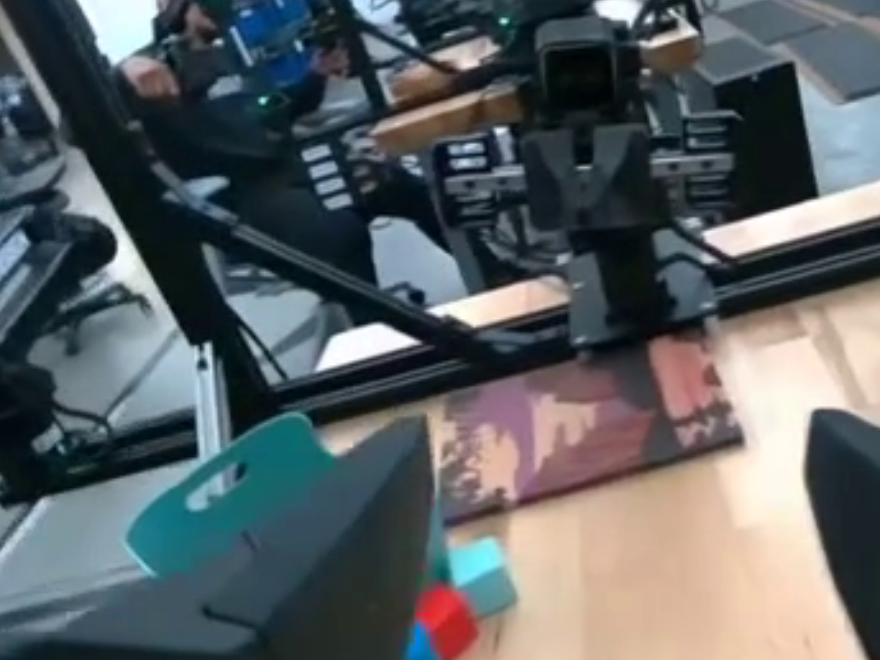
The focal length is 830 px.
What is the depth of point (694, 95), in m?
2.572
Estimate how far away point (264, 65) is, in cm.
198.8
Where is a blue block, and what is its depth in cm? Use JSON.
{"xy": [482, 579], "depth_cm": 47.4}
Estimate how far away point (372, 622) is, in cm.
7.9
